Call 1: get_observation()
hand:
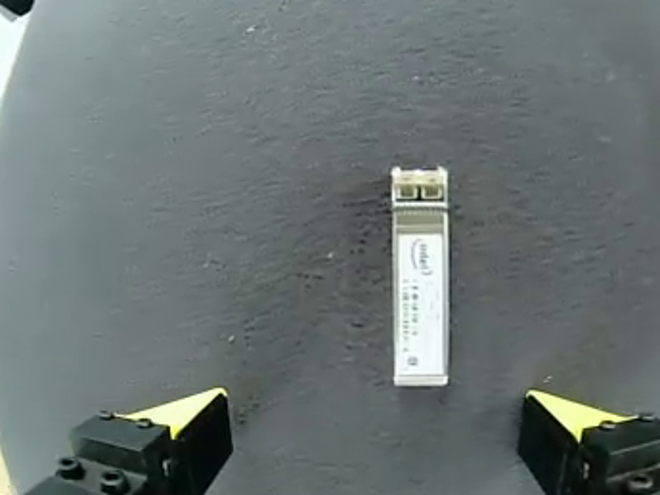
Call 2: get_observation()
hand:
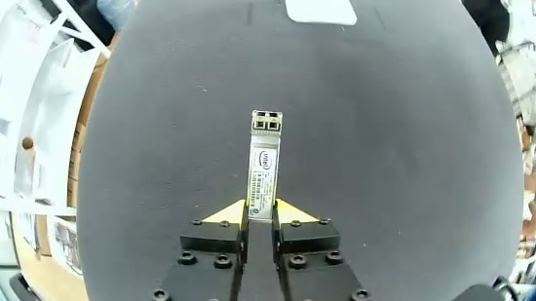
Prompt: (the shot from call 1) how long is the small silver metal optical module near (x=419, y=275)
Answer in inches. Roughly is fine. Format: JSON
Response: {"estimate_in": 2}

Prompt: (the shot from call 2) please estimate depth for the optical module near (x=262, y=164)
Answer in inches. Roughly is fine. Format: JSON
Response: {"estimate_in": 4}

